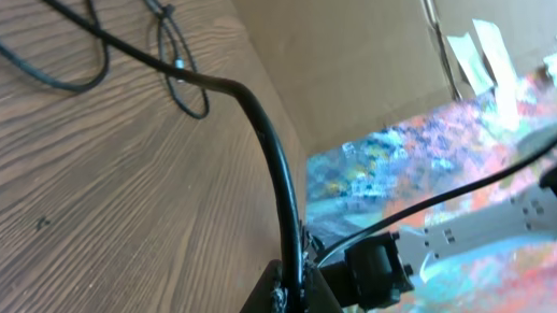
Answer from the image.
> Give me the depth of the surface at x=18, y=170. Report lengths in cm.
20.8 centimeters
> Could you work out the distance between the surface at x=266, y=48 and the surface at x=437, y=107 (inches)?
19.5 inches
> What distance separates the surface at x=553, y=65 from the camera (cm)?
87.8 centimeters
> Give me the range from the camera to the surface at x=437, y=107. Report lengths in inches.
37.3 inches
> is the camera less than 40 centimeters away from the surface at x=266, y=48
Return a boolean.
False
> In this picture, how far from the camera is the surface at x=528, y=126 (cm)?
96.7 centimeters
